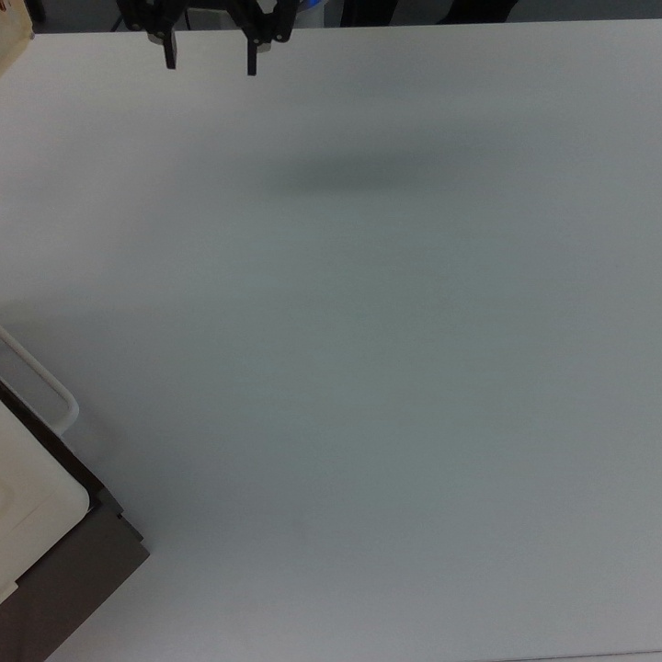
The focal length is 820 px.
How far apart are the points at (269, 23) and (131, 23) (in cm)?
10.6
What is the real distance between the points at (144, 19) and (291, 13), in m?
0.115
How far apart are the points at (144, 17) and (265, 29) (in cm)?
9.3
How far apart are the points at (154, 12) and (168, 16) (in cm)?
2.7
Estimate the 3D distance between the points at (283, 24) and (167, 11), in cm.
8.7
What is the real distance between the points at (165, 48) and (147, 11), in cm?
3.2
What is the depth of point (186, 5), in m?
0.614
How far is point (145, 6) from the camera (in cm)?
63.5
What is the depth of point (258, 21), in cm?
64.6
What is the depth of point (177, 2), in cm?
60.4
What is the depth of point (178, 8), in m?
0.610
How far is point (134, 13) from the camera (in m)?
0.621
